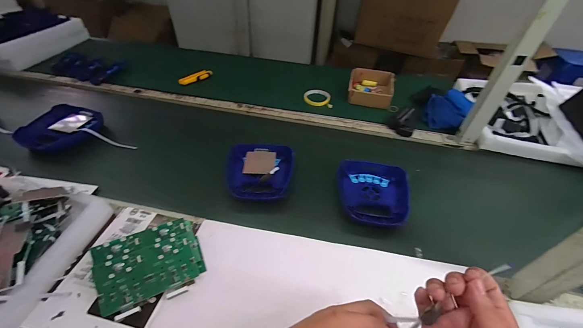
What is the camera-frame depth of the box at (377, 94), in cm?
96.1
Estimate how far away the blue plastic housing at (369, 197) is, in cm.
63.8
